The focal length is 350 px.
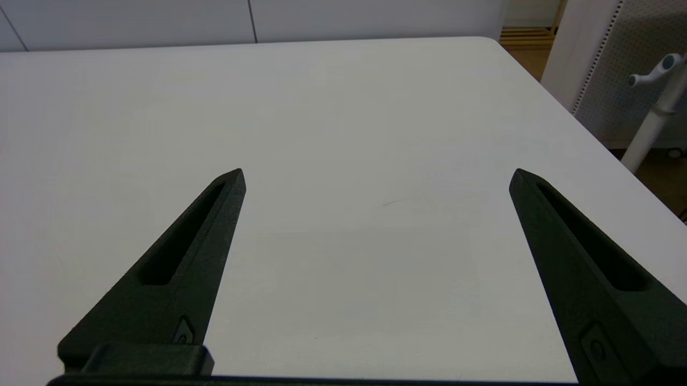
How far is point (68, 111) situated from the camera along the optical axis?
0.48 m

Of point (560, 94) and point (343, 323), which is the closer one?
point (343, 323)

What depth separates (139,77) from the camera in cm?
54.9

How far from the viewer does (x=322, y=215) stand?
337 mm

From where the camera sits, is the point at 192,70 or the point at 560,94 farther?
the point at 560,94

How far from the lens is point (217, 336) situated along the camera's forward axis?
0.846 ft

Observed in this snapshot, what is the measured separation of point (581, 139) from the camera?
41.4 cm

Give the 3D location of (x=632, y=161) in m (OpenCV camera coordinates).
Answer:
(0.961, -0.113, 1.146)

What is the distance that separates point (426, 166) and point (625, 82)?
112.3cm

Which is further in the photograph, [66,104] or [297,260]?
[66,104]

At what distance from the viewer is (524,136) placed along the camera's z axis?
16.52 inches

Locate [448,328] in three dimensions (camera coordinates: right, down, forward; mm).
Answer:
(78, 100, 259)

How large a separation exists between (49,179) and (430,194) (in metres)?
0.41

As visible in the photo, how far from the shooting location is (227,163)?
1.292 feet

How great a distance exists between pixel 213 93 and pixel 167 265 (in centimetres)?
46.8

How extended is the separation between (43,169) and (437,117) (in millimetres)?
474

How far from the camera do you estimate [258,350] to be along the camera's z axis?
0.25m

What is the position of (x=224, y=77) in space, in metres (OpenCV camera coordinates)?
(-0.189, -0.185, 0.542)

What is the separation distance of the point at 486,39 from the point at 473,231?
457 mm

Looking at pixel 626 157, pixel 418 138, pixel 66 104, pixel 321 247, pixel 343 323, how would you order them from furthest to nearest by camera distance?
pixel 626 157
pixel 66 104
pixel 418 138
pixel 321 247
pixel 343 323

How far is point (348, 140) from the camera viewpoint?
16.52 inches

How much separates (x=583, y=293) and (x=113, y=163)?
1.492ft

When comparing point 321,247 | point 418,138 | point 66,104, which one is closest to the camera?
point 321,247
